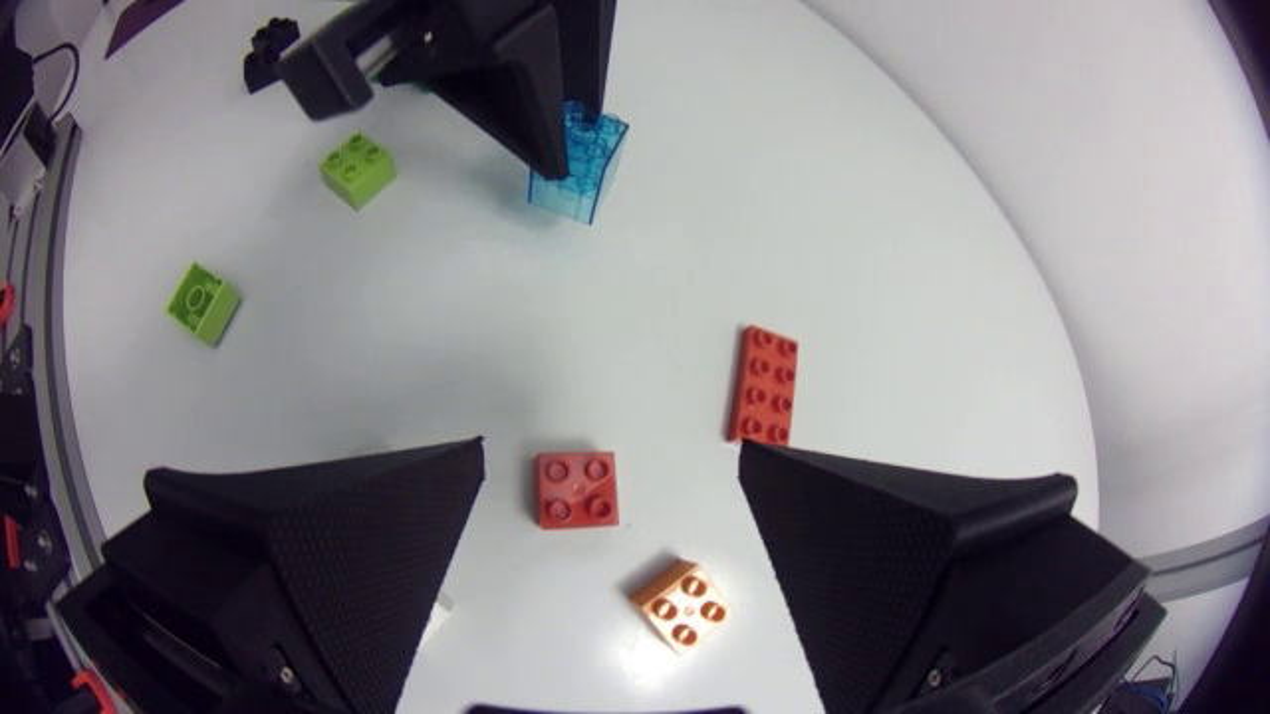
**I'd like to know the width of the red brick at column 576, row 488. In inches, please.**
Approx. 1.3 inches

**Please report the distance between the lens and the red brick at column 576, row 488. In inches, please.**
Approx. 6.8 inches

